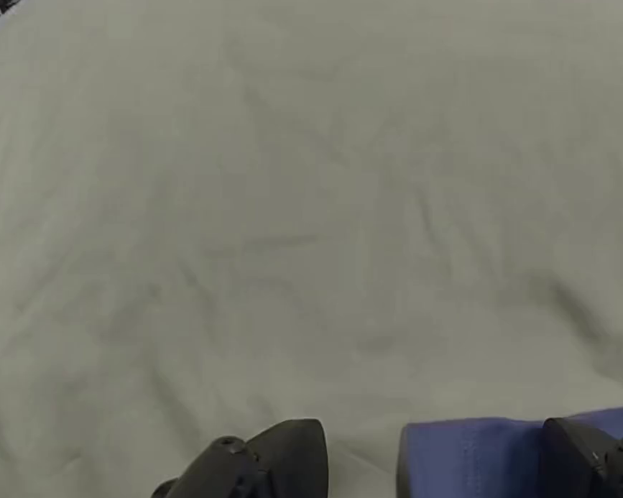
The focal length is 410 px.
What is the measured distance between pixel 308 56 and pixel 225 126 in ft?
0.207

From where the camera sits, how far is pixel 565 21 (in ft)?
0.654

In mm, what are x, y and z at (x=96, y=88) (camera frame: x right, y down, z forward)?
(-156, -106, 251)

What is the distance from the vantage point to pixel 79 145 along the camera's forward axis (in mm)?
220

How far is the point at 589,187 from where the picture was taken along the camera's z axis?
5.49 inches

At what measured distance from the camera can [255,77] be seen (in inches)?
8.38

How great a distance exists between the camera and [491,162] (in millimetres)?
154

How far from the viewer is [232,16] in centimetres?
26.1

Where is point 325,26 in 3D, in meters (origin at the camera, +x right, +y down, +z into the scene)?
(0.002, -0.135, 0.229)

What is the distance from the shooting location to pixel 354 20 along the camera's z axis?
0.228 meters

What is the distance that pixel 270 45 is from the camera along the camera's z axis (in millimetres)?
227

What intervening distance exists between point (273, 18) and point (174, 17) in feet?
0.313
